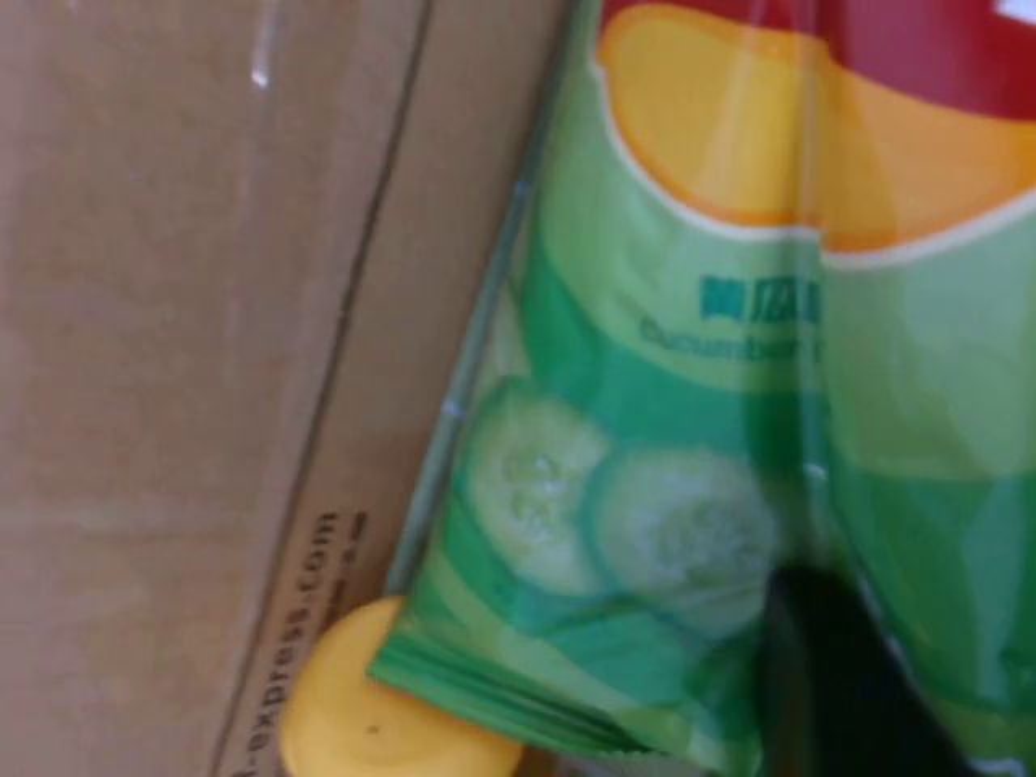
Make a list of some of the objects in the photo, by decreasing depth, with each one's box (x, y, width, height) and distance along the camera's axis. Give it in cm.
1. yellow round lid: [280, 597, 241, 180]; 18.6 cm
2. brown cardboard box: [0, 0, 567, 777]; 16.4 cm

